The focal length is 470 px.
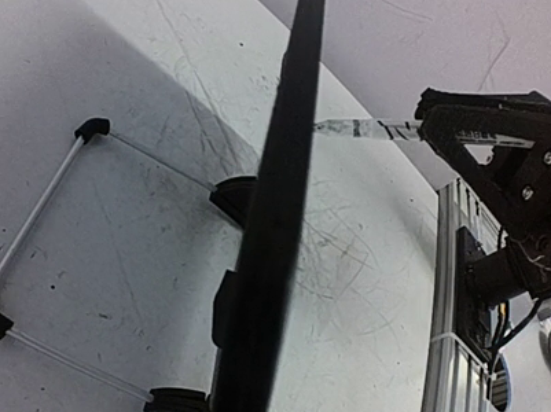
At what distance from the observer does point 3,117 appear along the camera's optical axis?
0.244 metres

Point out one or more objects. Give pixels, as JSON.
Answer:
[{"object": "wire stand", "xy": [40, 247]}]

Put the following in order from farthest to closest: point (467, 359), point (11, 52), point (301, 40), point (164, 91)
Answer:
point (467, 359), point (164, 91), point (11, 52), point (301, 40)

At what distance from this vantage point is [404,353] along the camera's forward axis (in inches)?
16.18

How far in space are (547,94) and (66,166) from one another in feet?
1.985

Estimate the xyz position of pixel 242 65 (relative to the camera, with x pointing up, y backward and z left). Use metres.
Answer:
(0.144, -0.464, 0.032)

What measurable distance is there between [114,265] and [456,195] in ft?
1.796

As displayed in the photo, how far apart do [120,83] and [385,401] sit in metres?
0.329

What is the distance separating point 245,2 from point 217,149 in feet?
0.933

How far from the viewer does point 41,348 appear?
0.653ft

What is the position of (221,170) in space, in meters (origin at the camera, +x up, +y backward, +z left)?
(0.027, -0.359, 0.041)

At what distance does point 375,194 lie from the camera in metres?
0.522

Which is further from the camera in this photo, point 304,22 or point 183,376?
point 183,376

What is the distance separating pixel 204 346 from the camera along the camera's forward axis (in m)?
0.266

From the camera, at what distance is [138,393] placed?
0.729ft

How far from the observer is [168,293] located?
0.269m

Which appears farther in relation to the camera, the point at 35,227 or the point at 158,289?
the point at 158,289

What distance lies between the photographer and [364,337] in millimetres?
379
